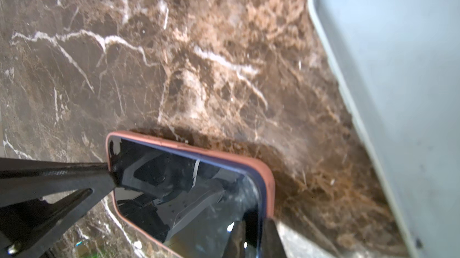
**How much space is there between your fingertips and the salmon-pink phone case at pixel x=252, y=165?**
3.0 cm.

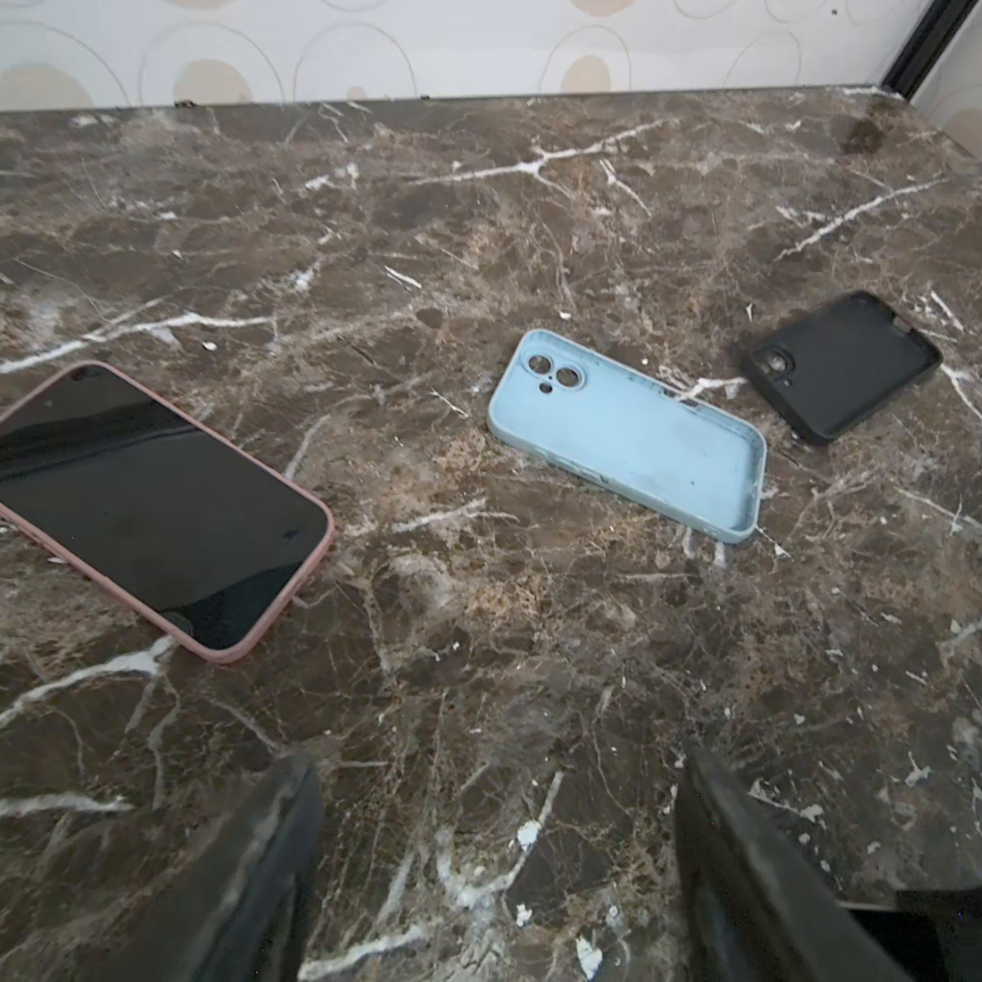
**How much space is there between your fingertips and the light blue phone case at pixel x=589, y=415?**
25.6 cm.

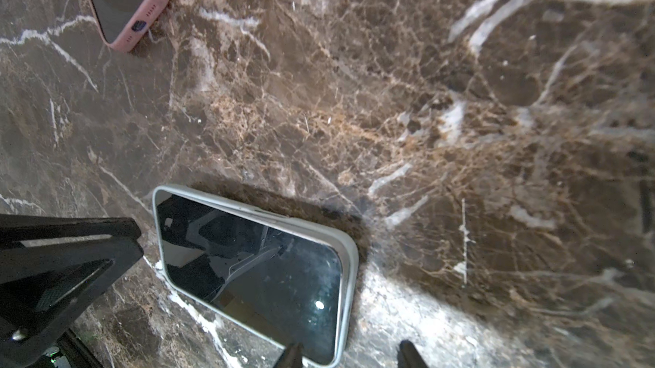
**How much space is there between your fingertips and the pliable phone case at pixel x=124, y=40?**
23.5 cm.

